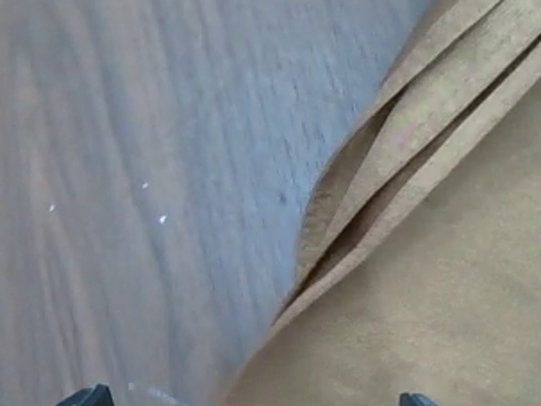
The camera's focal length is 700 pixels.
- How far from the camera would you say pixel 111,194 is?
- Looks like 0.221 meters.
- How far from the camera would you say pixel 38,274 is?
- Looks like 0.223 meters.
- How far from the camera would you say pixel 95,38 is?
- Looks like 0.229 meters.
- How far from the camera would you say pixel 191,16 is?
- Looks like 0.223 meters.
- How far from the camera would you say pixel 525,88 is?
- Looks like 0.177 meters.
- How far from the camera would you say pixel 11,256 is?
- Looks like 0.226 meters.
